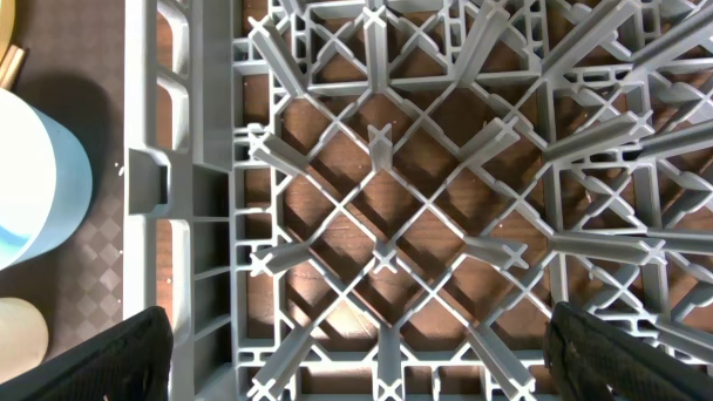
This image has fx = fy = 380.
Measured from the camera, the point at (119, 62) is 0.27 m away.
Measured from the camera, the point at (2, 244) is 0.26 m away.
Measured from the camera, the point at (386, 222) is 0.25 m away.
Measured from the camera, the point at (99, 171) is 0.27 m away.
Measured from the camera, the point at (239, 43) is 0.25 m away.
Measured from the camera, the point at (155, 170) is 0.18 m away.
